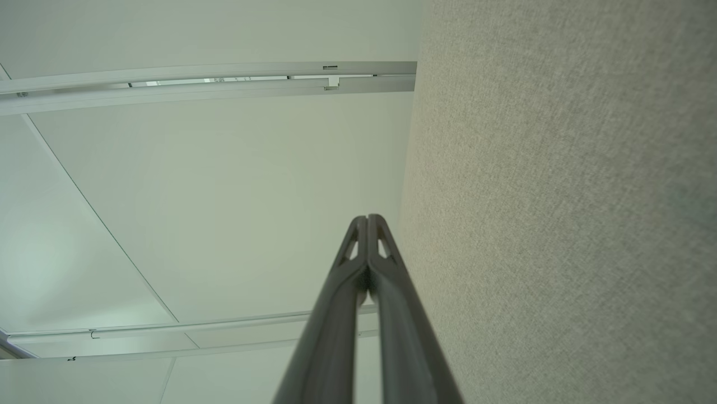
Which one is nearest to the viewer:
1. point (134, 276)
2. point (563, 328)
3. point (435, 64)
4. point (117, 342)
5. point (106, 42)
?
point (563, 328)

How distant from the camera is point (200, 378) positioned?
122.5 centimetres

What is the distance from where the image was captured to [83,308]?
1.12 m

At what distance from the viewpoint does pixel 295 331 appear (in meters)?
1.33

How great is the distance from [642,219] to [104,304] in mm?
1607

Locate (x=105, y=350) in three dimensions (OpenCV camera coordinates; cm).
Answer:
(-125.5, 73.2, 131.1)

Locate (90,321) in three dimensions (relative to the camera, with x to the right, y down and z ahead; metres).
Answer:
(-1.196, 0.532, 1.180)

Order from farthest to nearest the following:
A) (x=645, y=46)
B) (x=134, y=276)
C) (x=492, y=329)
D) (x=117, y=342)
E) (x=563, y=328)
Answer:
1. (x=117, y=342)
2. (x=134, y=276)
3. (x=492, y=329)
4. (x=563, y=328)
5. (x=645, y=46)

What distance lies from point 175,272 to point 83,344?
76.7cm

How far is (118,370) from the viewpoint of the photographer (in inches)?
49.18

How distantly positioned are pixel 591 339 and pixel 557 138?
105mm

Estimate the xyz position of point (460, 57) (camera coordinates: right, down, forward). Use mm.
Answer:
(90, -127, 239)

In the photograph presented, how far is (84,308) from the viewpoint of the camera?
1126 mm

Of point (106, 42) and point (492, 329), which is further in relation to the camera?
point (106, 42)

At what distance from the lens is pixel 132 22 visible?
0.58 m

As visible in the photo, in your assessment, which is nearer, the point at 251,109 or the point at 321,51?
the point at 321,51

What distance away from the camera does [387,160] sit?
834 millimetres

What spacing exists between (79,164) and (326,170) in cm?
71.4

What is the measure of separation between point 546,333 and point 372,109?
26.08 inches

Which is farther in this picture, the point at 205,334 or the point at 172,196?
the point at 205,334

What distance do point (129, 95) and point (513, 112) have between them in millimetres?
858

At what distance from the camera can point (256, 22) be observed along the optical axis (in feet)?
1.99

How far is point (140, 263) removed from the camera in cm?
101.1
